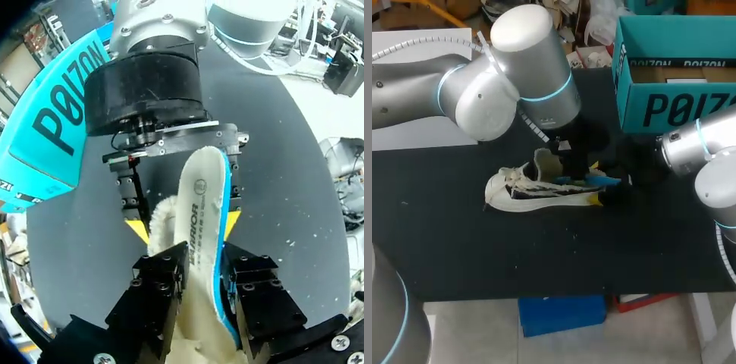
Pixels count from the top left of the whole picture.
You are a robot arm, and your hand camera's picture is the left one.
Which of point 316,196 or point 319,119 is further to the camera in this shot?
point 319,119

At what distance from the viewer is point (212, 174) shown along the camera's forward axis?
112 millimetres

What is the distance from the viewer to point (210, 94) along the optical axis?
24.4 cm

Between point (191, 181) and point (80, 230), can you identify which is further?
point (80, 230)

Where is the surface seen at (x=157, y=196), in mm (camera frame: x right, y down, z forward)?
(-32, 18, 205)

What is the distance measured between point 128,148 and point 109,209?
11.7cm

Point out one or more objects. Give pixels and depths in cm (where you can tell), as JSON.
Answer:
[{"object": "fleece collar", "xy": [160, 227], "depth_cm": 14.6}, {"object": "shoebox", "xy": [49, 130]}, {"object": "cream insole", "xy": [202, 220], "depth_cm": 11.4}]

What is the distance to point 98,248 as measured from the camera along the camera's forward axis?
201mm

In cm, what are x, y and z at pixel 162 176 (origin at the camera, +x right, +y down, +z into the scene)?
(-2.6, -0.8, 21.2)

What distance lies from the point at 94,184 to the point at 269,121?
0.29 meters

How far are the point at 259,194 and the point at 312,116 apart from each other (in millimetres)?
1421

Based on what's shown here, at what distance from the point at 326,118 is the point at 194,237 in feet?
5.40

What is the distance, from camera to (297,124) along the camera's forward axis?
196 millimetres

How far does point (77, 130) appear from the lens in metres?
0.25

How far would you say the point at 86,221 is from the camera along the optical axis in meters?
0.22

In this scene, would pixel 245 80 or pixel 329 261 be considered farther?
pixel 245 80

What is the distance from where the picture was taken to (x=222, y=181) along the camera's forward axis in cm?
10.3

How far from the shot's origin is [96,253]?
0.653 feet
